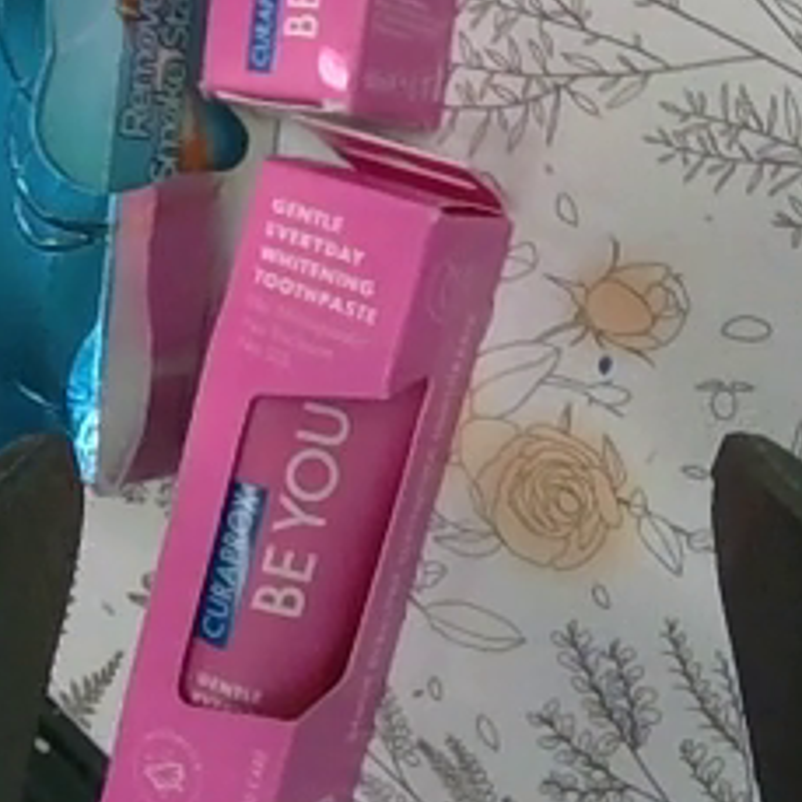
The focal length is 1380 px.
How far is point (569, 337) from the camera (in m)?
0.257
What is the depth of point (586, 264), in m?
0.255
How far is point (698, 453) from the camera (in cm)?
24.6
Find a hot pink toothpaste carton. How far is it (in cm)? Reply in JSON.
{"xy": [358, 299], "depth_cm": 23.9}
